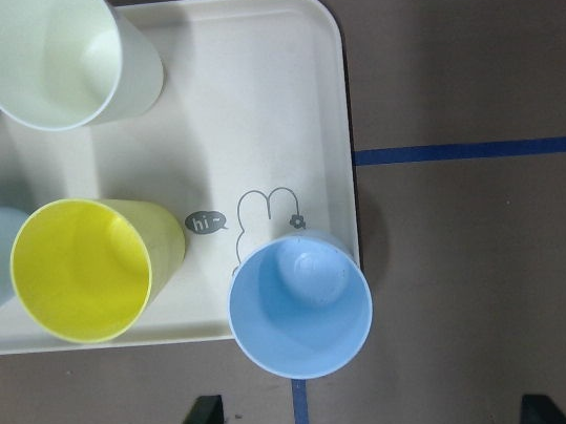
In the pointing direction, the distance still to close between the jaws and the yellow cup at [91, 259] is 15.4 centimetres.
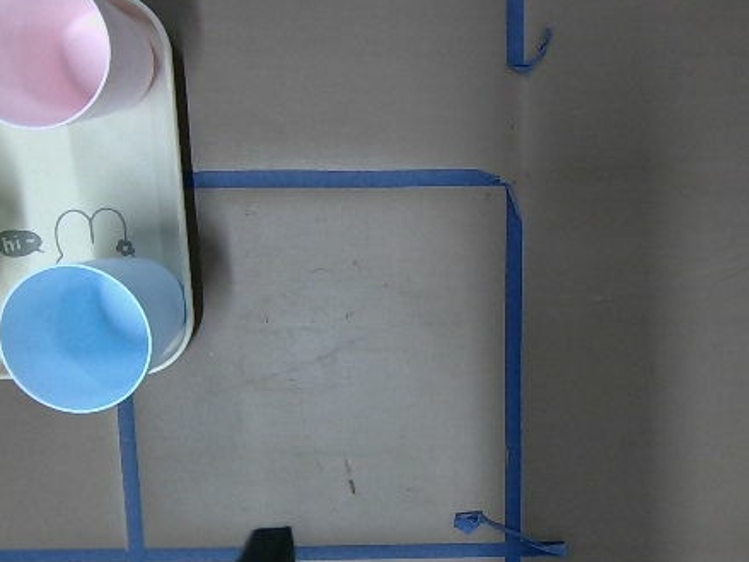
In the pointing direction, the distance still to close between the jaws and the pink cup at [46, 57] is 29.5 centimetres.
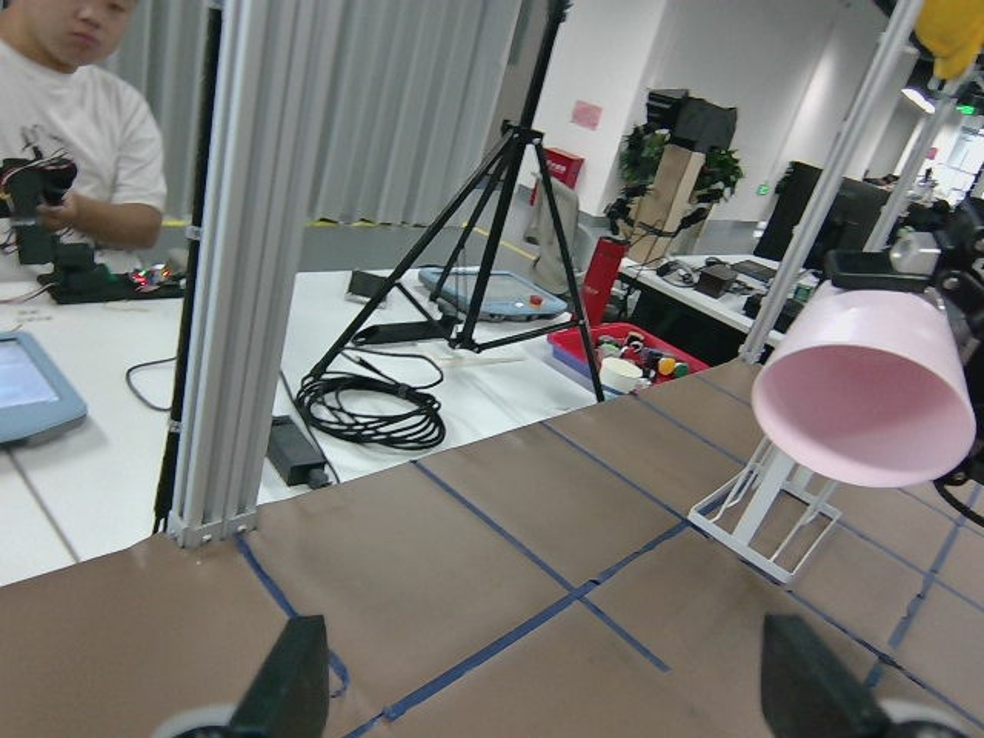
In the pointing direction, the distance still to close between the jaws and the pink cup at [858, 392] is 23.8 centimetres.
